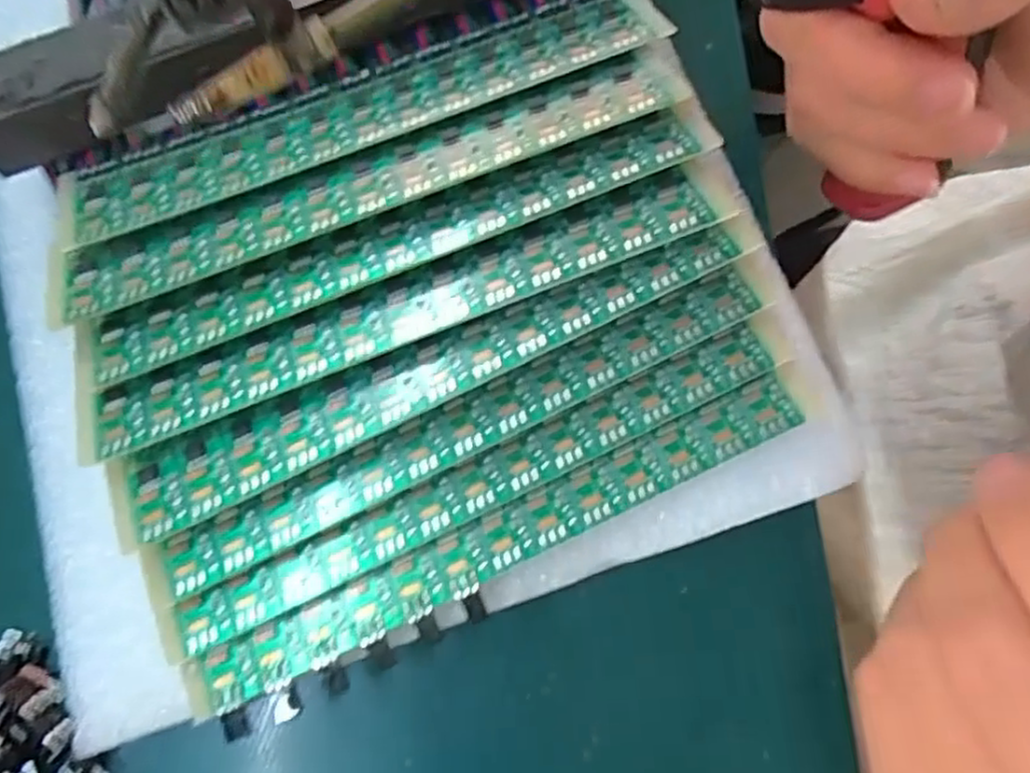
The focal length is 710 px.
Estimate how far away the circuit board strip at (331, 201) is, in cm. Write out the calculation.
Opposite edges: (65, 291), (658, 78)
Actual span ≈ 15.9 cm
Span in the image = √((658 - 65)² + (291 - 78)²) = 630 px
Depth = focal length · actual span / span in the image = 710 · 15.9 / 630 = 17.9 cm
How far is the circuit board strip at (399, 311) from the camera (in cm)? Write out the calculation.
Opposite edges: (95, 437), (703, 198)
Actual span ≈ 15.7 cm
Span in the image = √((703 - 95)² + (437 - 198)²) = 653 px
Depth = focal length · actual span / span in the image = 710 · 15.7 / 653 = 17.1 cm
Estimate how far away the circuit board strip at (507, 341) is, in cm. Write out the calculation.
Opposite edges: (133, 506), (713, 230)
Actual span ≈ 15.3 cm
Span in the image = √((713 - 133)² + (506 - 230)²) = 642 px
Depth = focal length · actual span / span in the image = 710 · 15.3 / 642 = 16.9 cm
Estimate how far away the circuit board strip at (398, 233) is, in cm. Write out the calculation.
Opposite edges: (97, 375), (698, 148)
Actual span ≈ 15.9 cm
Span in the image = √((698 - 97)² + (375 - 148)²) = 642 px
Depth = focal length · actual span / span in the image = 710 · 15.9 / 642 = 17.6 cm
